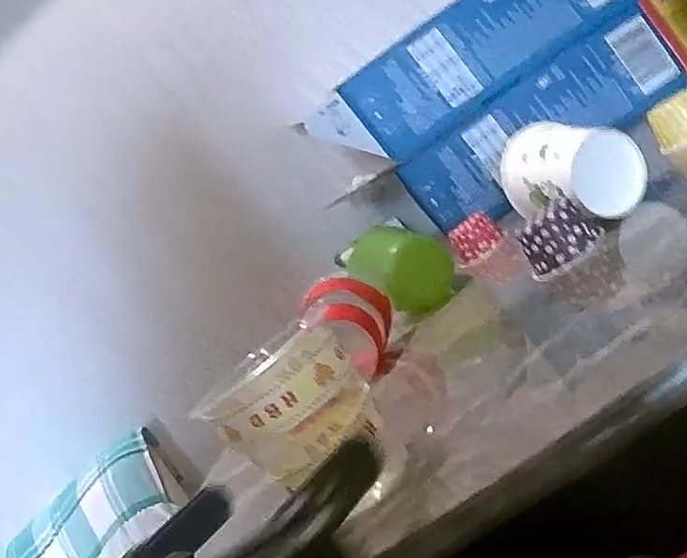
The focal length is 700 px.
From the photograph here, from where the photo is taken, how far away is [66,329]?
1018 millimetres

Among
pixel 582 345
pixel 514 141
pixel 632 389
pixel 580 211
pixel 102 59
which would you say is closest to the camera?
pixel 632 389

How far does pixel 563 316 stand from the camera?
0.962ft

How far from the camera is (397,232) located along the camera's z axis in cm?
53.2

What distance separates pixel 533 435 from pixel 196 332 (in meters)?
0.822

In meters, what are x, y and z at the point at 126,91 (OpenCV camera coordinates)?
(-0.307, -0.271, 0.944)

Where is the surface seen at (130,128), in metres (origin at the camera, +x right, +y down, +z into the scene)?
(-0.301, -0.219, 0.952)

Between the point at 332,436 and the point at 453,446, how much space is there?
4.6 cm

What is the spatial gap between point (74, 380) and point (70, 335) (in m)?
0.072

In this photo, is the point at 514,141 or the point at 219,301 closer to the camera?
the point at 514,141

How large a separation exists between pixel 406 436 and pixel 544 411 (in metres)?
0.091

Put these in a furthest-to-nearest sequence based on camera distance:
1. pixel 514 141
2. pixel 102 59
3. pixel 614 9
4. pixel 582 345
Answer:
pixel 102 59 > pixel 614 9 > pixel 514 141 > pixel 582 345

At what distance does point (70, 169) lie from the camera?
3.195ft

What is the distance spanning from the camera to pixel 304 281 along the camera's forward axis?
958 millimetres

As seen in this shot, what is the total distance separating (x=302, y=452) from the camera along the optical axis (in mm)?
260

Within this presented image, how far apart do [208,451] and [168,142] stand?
1.462 ft

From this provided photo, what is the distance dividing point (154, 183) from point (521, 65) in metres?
0.543

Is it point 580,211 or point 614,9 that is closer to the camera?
point 580,211

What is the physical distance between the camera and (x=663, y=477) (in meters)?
0.187

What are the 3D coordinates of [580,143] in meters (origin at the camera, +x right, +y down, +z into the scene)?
(0.125, -0.076, 0.359)

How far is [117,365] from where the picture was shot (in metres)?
1.017

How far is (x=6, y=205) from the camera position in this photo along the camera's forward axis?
3.270ft

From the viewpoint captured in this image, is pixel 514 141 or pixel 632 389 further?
pixel 514 141
